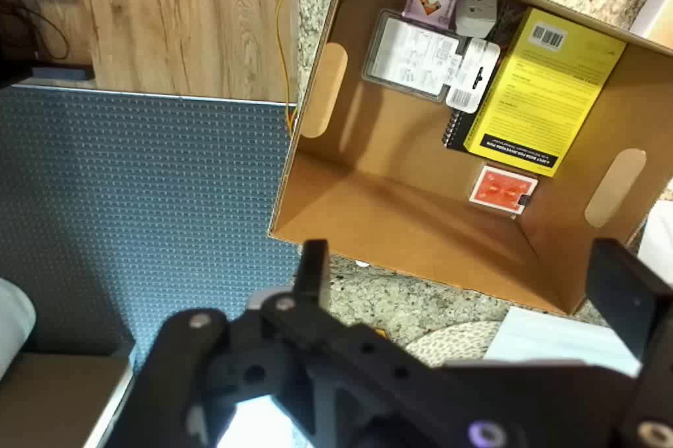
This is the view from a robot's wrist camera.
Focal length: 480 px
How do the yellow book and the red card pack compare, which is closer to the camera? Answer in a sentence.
Between the yellow book and the red card pack, the one that comes first in depth is the yellow book.

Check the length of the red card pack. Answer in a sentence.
The longest visible dimension of the red card pack is 9.3 cm.

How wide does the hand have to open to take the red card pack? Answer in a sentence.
The span of the red card pack from edge to edge is 6.4 cm.

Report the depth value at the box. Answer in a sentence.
Seen from the camera, the box lies at a depth of 63.3 cm.

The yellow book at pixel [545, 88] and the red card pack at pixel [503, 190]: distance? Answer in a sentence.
A string stretched from the yellow book to the red card pack would measure 17.4 cm.

